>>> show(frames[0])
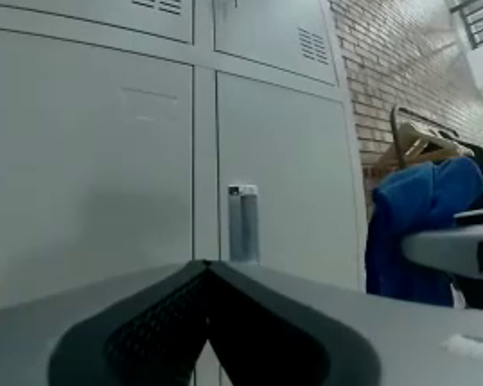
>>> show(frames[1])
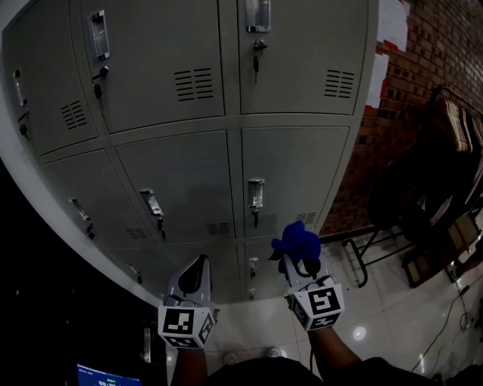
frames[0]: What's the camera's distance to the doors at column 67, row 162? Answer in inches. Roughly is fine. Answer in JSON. {"answer_in": 9}
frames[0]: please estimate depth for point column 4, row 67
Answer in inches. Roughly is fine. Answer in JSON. {"answer_in": 7}
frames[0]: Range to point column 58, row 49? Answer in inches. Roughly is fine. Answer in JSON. {"answer_in": 8}
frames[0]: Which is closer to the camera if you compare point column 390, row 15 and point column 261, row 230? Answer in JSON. {"answer": "point column 261, row 230"}
